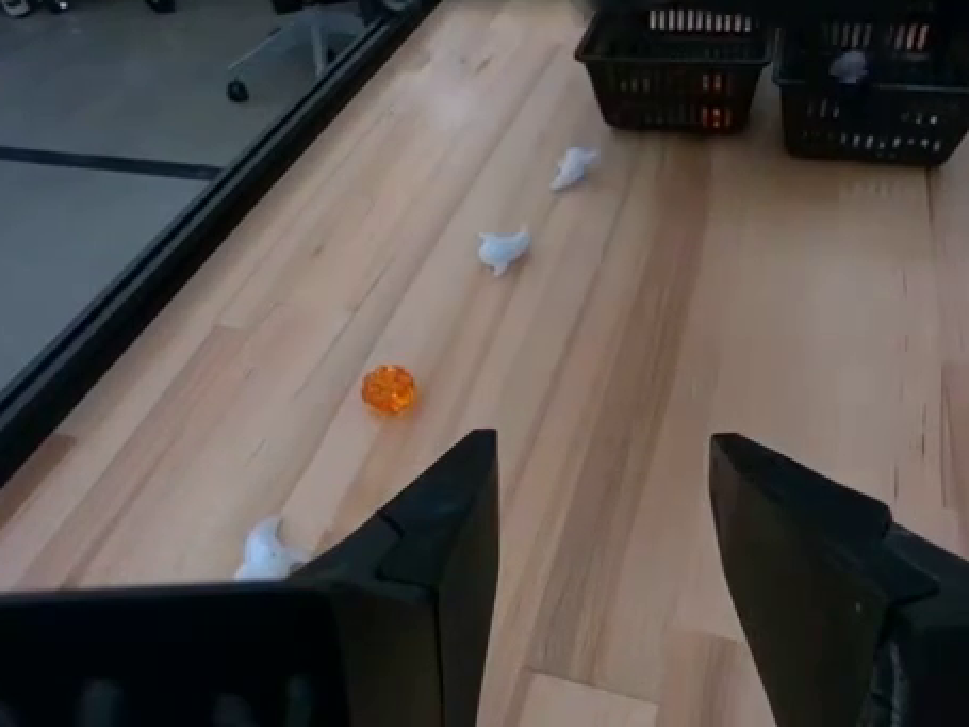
Q: If someone slid the white ghost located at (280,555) farther out on the gripper's same side, would it move right or left as seen by the camera?
A: left
Q: Say the white ghost is blown leftward. Does it drift toward the edge or the middle of the image?
A: the edge
